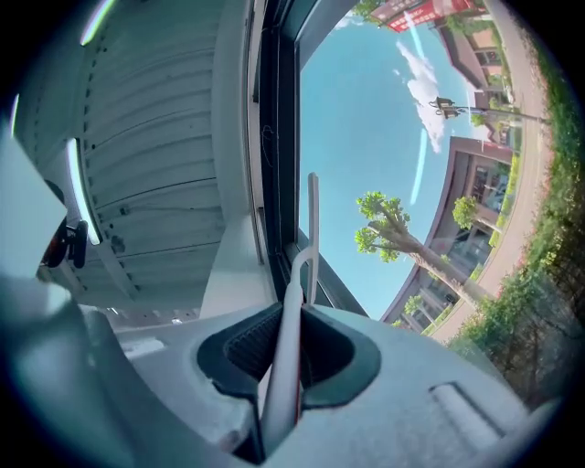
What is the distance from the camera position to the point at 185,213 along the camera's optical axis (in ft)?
3.97

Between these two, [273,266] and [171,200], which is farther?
[171,200]

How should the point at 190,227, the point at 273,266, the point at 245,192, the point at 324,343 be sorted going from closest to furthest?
the point at 324,343, the point at 273,266, the point at 245,192, the point at 190,227

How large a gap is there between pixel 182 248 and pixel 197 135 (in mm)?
1200

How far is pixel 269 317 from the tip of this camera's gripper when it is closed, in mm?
24

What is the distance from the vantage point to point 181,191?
110.9cm

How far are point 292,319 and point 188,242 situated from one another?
1727mm

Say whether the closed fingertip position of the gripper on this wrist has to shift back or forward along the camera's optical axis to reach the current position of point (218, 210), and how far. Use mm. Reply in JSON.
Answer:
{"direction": "forward", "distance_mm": 1203}

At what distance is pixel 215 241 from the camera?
56.63 inches

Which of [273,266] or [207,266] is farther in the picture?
[207,266]

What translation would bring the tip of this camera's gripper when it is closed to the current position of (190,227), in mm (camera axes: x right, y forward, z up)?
(-1099, 1181, 152)

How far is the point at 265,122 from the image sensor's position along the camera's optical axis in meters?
0.30

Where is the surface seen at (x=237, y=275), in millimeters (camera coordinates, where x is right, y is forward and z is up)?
(-202, 465, -140)

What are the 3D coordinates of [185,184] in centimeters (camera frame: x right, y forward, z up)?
(-104.9, 109.3, 50.4)

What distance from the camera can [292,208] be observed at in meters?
0.46

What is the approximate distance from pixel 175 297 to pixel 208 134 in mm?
2158

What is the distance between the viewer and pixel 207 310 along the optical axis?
330 millimetres

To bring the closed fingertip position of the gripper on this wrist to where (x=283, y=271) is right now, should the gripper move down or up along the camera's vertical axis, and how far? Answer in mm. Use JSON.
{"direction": "down", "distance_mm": 52}

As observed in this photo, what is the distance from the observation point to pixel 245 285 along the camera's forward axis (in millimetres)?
425

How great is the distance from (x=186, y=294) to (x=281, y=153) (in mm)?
2256

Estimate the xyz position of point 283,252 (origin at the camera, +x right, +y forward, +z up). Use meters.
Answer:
(-0.035, 0.476, -0.057)

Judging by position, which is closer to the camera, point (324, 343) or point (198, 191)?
point (324, 343)

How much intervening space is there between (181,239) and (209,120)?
4.089ft

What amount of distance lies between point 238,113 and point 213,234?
117.2cm

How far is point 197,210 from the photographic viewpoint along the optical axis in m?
1.24

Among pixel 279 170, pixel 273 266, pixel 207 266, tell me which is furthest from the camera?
pixel 207 266

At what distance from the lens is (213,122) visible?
843 mm
